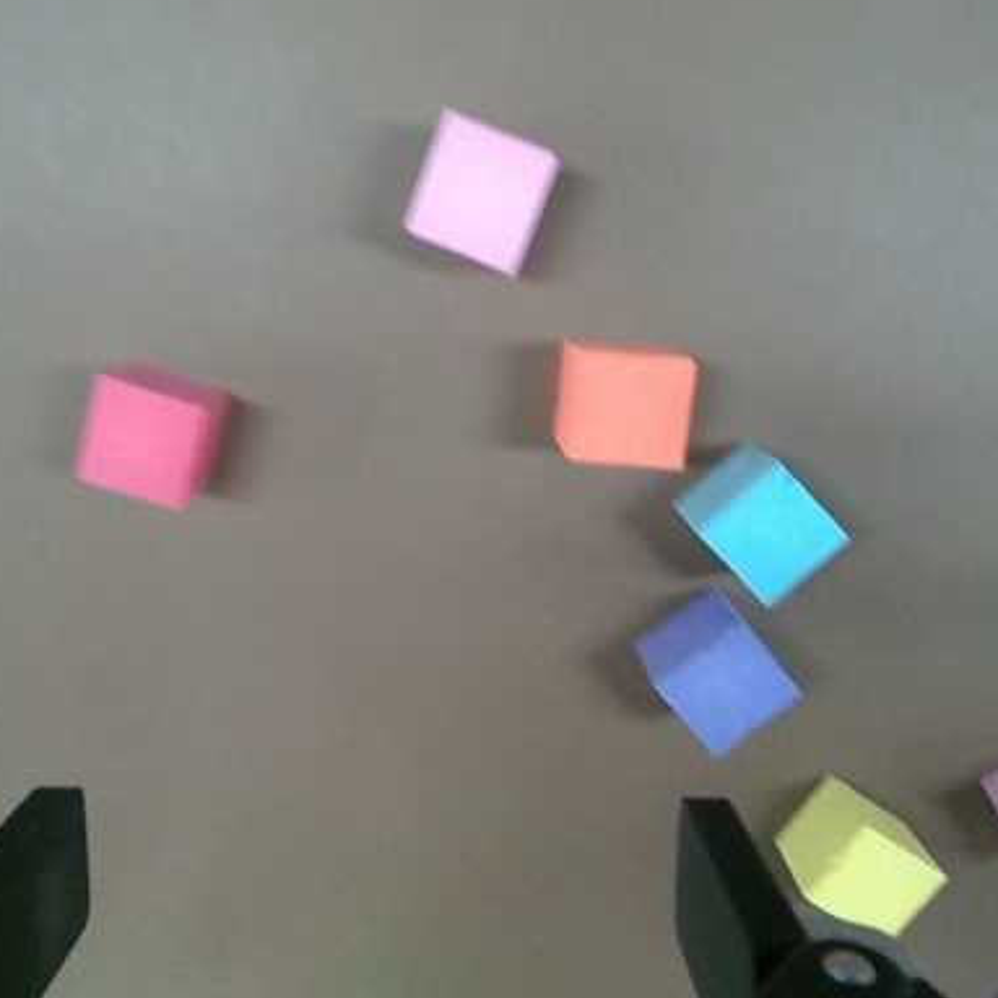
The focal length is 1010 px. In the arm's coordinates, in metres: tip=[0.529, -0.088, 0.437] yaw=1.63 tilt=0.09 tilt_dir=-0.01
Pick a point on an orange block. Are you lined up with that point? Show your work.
Orange block: pixel (627, 398)
Where the gripper would land: (435, 441)
Error right in the image ≈ 0.103 m
Error up in the image ≈ 0.030 m
Image right, in the arm's axes = (cos(yaw), sin(yaw)) = (cos(1.63), sin(1.63)) = (-0.059, 0.998)
Image up, in the arm's axes = (-sin(yaw), cos(yaw)) = (-0.998, -0.059)
Move = error right × image right + error up × image up = 0.103 × (-0.059, 0.998) + 0.030 × (-0.998, -0.059) = (-0.036, 0.101) m
Target = tip + move = (0.529, -0.088) + (-0.036, 0.101) = (0.493, 0.013) m
Length of the move = √((-0.036)² + 0.101²) = 0.107 m
Lined up (within 0.02 m)? 0.107 ≥ 0.02, so no
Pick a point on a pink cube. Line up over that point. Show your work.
Pink cube: pixel (154, 430)
Where the gripper would land: (435, 441)
Error right in the image ≈ -0.147 m
Error up in the image ≈ 0.019 m
Image right, in the arm's axes = (cos(yaw), sin(yaw)) = (cos(1.63), sin(1.63)) = (-0.059, 0.998)
Image up, in the arm's axes = (-sin(yaw), cos(yaw)) = (-0.998, -0.059)
Move = error right × image right + error up × image up = -0.147 × (-0.059, 0.998) + 0.019 × (-0.998, -0.059) = (-0.010, -0.148) m
Target = tip + move = (0.529, -0.088) + (-0.010, -0.148) = (0.519, -0.236) m
Length of the move = √((-0.010)² + (-0.148)²) = 0.148 m
Lined up already (within 0.02 m)? 0.148 ≥ 0.02, so no
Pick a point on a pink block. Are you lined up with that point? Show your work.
Pink block: pixel (482, 185)
Where the gripper would land: (435, 441)
Error right in the image ≈ 0.028 m
Error up in the image ≈ 0.141 m
Image right, in the arm's axes = (cos(yaw), sin(yaw)) = (cos(1.63), sin(1.63)) = (-0.059, 0.998)
Image up, in the arm's axes = (-sin(yaw), cos(yaw)) = (-0.998, -0.059)
Move = error right × image right + error up × image up = 0.028 × (-0.059, 0.998) + 0.141 × (-0.998, -0.059) = (-0.142, 0.020) m
Target = tip + move = (0.529, -0.088) + (-0.142, 0.020) = (0.387, -0.068) m
Length of the move = √((-0.142)² + 0.020²) = 0.143 m
Lined up (within 0.02 m)? 0.143 ≥ 0.02, so no
